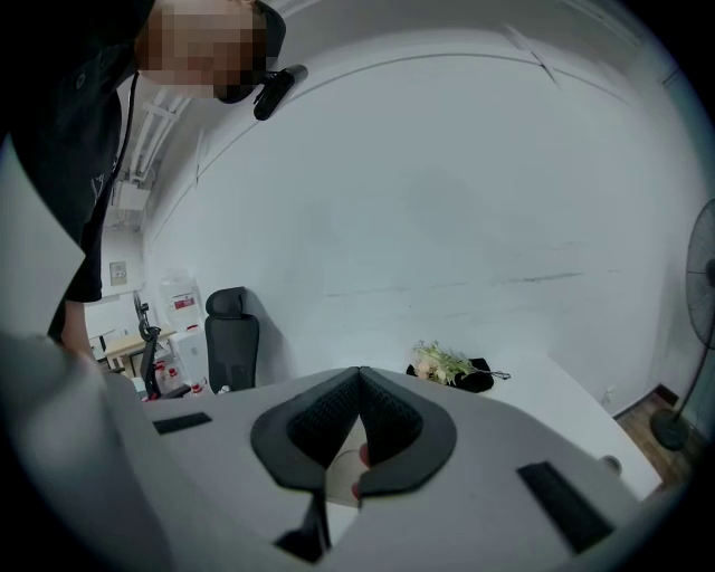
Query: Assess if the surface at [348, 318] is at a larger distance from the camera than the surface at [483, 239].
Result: yes
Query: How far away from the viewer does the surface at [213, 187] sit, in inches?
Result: It's 35.6 inches away.
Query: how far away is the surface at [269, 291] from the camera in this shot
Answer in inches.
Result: I'd estimate 31.3 inches.
